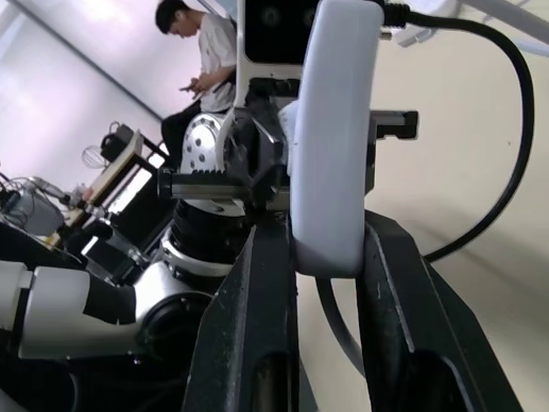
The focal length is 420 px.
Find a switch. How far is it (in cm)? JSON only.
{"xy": [332, 133], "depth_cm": 8.0}
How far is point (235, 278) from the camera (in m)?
0.072
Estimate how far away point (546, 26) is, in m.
0.133
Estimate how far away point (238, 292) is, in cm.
6.8
